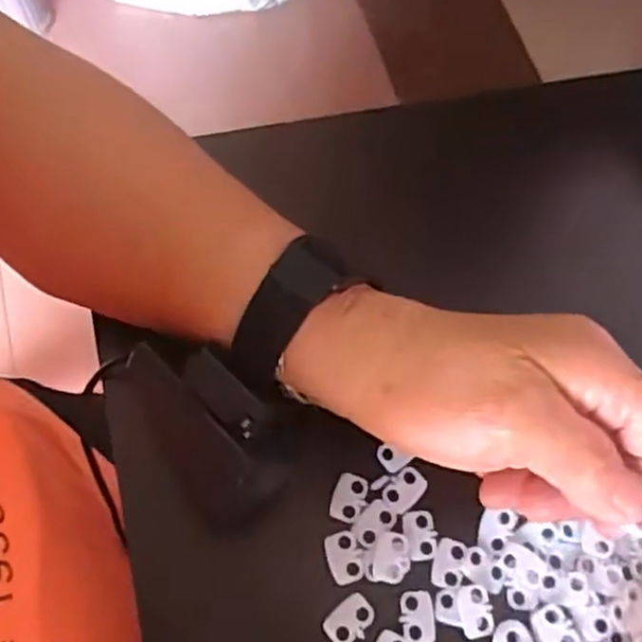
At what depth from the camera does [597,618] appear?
288mm

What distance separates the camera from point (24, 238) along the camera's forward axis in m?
0.30

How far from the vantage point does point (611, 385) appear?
227mm

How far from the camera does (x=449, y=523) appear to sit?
0.984 ft

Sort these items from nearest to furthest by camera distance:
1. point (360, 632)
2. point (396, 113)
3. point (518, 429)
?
point (518, 429) < point (360, 632) < point (396, 113)

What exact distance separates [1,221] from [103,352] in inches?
2.70

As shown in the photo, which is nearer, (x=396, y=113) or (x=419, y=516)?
(x=419, y=516)

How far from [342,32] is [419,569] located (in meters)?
1.23

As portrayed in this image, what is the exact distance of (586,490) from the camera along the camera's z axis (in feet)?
0.74

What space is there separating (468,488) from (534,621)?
2.13 inches

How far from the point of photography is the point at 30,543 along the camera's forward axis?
258 millimetres

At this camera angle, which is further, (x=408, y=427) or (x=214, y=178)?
(x=214, y=178)

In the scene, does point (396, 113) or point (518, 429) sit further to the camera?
point (396, 113)

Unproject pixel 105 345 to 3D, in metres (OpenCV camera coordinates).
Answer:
(-0.088, 0.010, 0.305)

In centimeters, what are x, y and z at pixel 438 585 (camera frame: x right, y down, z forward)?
(4.6, 10.2, 29.1)

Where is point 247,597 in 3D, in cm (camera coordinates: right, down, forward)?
(-2.8, 10.4, 28.4)

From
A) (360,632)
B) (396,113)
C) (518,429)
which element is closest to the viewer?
(518,429)

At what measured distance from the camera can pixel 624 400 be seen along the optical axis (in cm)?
22.7

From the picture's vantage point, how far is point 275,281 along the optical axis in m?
0.25

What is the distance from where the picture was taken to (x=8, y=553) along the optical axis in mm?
246

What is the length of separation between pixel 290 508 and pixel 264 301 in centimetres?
9.0

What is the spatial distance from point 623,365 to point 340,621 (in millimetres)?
142

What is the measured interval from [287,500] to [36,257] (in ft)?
0.47
